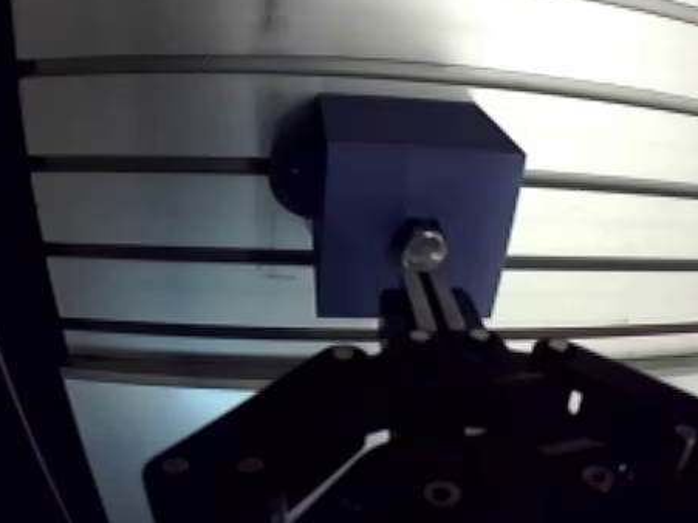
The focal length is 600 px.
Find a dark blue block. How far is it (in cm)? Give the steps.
Position in the image: (423, 161)
Endpoints: (321, 205), (513, 212)
Span in pixels = √((513 − 321)² + (212 − 205)²) = 192 px
Real span ≈ 7.4 cm
Distance = focal length × real span / span in pixels = 600 × 7.4 / 192 = 23.1 cm
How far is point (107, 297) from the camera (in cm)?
31.9
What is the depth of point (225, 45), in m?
0.256
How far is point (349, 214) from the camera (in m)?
0.221
